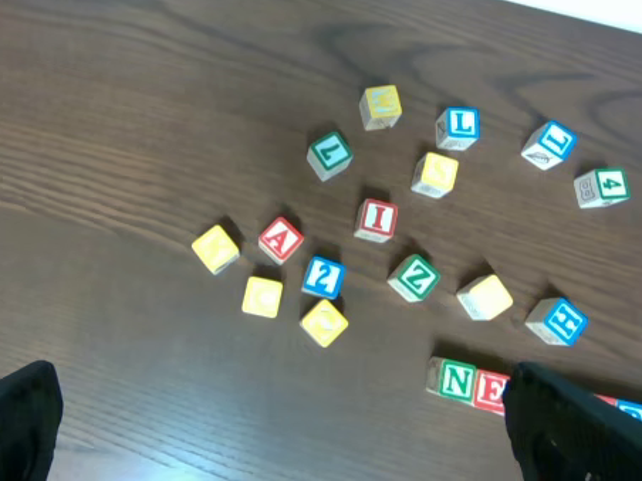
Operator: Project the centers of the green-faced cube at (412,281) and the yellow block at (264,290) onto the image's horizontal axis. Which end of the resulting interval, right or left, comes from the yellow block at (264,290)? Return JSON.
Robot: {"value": "left"}
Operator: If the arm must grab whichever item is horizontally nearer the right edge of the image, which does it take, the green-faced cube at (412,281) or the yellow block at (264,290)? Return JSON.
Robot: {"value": "the green-faced cube"}
